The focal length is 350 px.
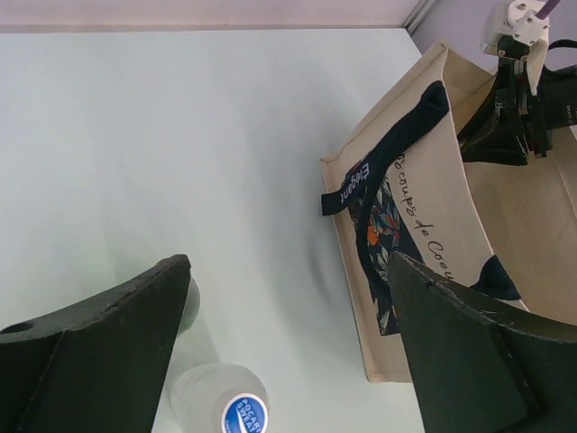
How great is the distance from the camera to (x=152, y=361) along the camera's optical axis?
11.1 cm

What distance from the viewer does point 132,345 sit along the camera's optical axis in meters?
0.10

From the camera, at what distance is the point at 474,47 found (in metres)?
0.75

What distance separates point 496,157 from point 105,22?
0.58 meters

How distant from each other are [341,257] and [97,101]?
0.40 m

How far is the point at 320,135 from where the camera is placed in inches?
23.44

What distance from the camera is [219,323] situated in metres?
0.42

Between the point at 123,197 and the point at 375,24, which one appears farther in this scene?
the point at 375,24

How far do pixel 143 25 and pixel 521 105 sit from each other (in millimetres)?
546

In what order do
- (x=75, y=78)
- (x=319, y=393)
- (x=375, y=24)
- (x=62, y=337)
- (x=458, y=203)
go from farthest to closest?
(x=375, y=24) → (x=75, y=78) → (x=319, y=393) → (x=458, y=203) → (x=62, y=337)

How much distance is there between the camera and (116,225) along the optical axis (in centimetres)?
42.4

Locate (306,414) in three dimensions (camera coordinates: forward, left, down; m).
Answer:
(0.421, -0.018, 0.235)

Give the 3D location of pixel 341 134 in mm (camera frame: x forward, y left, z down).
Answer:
(614, -86, -147)

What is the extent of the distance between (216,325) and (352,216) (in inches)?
9.24

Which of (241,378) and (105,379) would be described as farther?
(241,378)

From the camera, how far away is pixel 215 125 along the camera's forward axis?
1.731ft

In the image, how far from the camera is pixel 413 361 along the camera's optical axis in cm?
12.1
